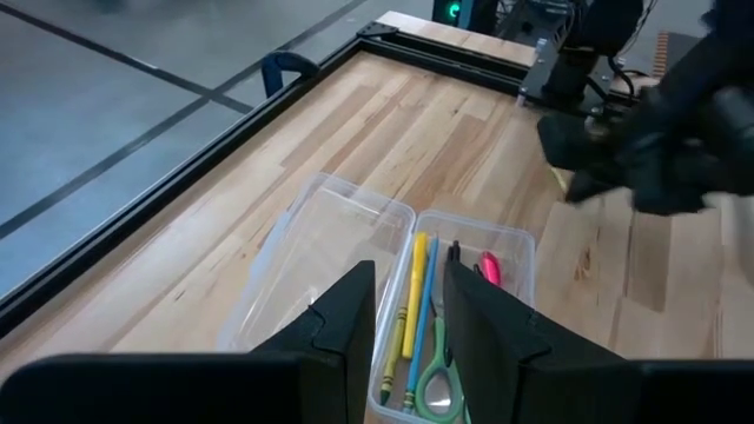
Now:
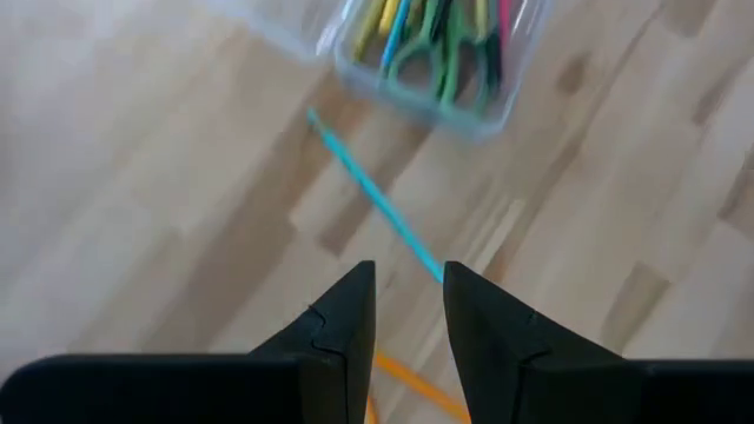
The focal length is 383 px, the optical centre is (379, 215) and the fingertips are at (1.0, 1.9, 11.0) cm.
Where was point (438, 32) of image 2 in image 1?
[450, 355]
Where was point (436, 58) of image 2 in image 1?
[453, 374]
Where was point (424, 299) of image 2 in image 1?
out of view
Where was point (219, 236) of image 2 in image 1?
out of view
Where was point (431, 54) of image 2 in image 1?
[448, 372]
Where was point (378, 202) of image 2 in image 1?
out of view
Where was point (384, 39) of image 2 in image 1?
[407, 363]
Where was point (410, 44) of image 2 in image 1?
[429, 367]
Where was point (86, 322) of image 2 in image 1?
out of view
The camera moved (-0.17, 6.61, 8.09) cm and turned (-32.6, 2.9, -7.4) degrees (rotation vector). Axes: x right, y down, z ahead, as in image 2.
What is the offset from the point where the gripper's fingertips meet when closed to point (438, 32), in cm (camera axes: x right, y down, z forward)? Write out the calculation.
In image 1: (450, 355)
Lens distortion: small
With the camera's turn undone = (450, 355) rotated by (32.6, -2.9, 7.4) degrees = (423, 137)
Disparity in y = 137 - 32 = 105 px
Pixels from centre = 137 - 215 = -78 px
Depth = (focal length * move down - pixels from centre * move ahead) / disparity = (383 * 6.61 - (-78) * 8.09) / 105 = (2531.63 - (-631.02)) / 105 = 3162.65 / 105 = 30.1 cm
Right of the camera = (x - centre x) * depth / focal length = (438 - 379) * 30.1 / 383 = 4.6 cm
Down from the camera = (y - centre y) * depth / focal length = (32 - 215) * 30.1 / 383 = -14.4 cm
From the fingertips = (right, down, depth) - fingertips = (4.6, -14.4, 30.1) - (1.0, 1.9, 11.0) = (3.6, -16.3, 19.1) cm
Is that point where the fingertips would close? no
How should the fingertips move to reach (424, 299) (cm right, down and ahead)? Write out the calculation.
In image 1: out of view, so can't triangulate
Estimated depth ≈ 28.6 cm
Right of the camera = (x - centre x) * depth / focal length = (424 - 379) * 28.6 / 383 = 3.4 cm
Down from the camera = (y - centre y) * depth / focal length = (299 - 215) * 28.6 / 383 = 6.3 cm
From the fingertips = (right, down, depth) - fingertips = (3.4, 6.3, 28.6) - (1.0, 1.9, 11.0) = (2.4, 4.4, 17.6) cm
Is that point where the fingertips would close? no
